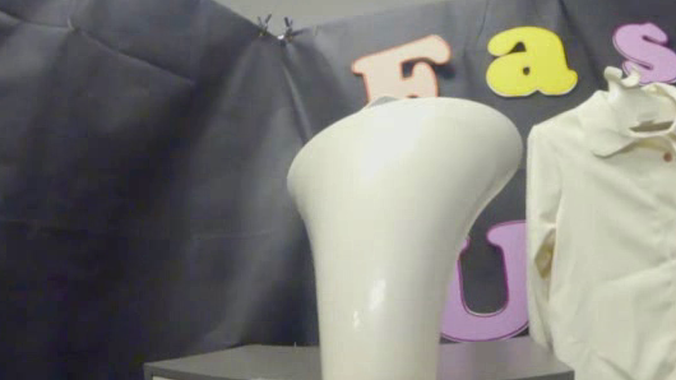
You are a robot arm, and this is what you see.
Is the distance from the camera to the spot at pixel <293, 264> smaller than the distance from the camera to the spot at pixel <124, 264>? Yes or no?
no
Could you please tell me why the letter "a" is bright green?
It isn't green; the "a" is yellow.
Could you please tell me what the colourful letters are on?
The dark backdrop
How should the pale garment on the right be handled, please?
Gently, with clean grippers, without tugging the fabric
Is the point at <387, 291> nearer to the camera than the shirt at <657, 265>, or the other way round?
the point at <387, 291>
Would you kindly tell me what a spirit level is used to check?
Whether a surface is level or plumb
